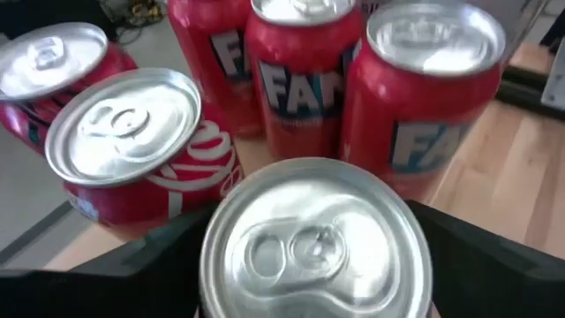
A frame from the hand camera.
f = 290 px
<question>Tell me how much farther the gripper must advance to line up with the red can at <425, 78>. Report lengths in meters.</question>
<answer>0.015 m</answer>
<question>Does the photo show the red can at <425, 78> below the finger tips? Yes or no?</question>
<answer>no</answer>
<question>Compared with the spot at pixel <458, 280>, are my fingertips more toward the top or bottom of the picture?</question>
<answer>top</answer>
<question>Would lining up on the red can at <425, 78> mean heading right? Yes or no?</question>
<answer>yes</answer>
